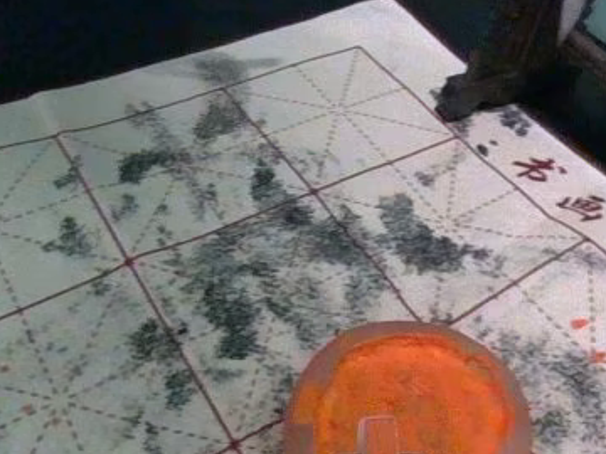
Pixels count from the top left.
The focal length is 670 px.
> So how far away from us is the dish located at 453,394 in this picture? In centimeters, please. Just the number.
25.1
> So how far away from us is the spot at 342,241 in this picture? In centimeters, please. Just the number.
32.2
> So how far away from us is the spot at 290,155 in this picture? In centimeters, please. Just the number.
36.1
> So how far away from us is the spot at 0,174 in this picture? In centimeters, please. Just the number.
34.0
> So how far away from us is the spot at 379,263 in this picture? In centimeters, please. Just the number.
31.3
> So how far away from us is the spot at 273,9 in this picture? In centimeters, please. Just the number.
45.7
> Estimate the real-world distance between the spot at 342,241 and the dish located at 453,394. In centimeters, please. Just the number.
9.9
